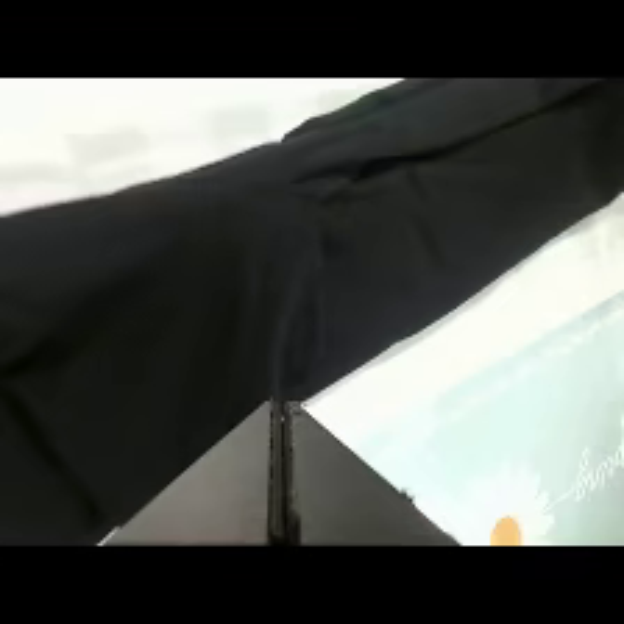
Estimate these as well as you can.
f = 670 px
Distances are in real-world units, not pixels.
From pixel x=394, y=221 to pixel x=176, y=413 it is 7.2 inches.
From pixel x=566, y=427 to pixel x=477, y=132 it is 10.0 inches.
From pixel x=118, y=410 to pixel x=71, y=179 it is 4.5 inches.
